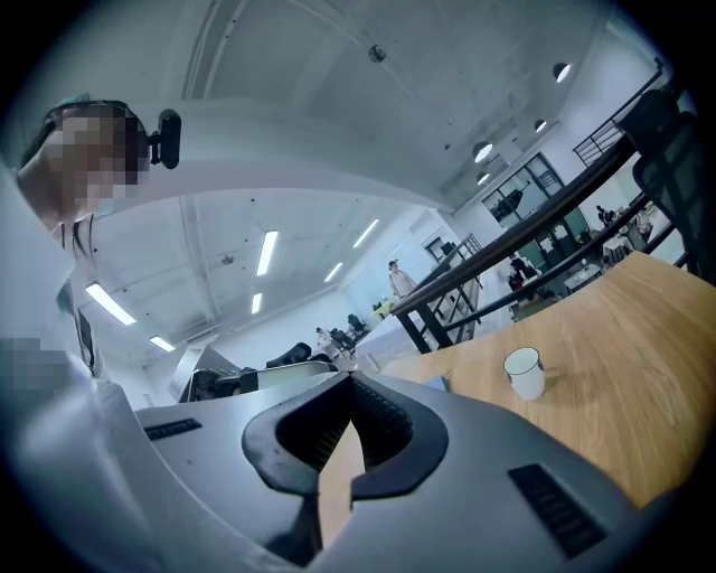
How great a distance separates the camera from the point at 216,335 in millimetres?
4120

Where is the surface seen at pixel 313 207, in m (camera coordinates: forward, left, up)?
(3.570, 0.971, 1.786)

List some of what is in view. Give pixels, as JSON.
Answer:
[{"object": "white mug", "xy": [524, 372]}]

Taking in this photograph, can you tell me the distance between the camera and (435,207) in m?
4.022

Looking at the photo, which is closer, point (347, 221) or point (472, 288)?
point (472, 288)

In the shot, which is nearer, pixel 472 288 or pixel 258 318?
pixel 472 288

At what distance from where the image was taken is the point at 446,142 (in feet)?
9.995

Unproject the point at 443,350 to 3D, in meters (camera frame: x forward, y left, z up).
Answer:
(0.661, -0.375, -0.279)

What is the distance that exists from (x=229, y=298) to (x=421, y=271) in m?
5.636

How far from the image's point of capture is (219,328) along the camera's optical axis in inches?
166.38

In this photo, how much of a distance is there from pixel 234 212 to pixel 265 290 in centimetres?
314.7

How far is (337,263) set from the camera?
611.2 cm

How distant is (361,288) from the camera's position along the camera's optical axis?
234.28 inches

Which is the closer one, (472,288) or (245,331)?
(472,288)

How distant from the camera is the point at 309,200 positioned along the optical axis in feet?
10.840

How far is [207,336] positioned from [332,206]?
5.136 metres

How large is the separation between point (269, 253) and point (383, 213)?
3.692 m

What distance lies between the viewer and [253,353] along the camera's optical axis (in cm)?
451.0
